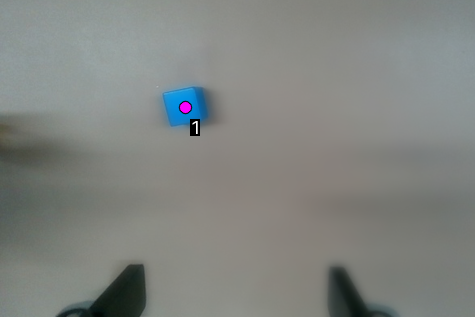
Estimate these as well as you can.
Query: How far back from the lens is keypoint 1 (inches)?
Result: Somewhere near 17.6 inches.
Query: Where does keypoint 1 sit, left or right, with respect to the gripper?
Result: Should be left.
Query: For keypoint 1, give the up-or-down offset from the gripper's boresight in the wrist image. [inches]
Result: Go 4.0 inches up.
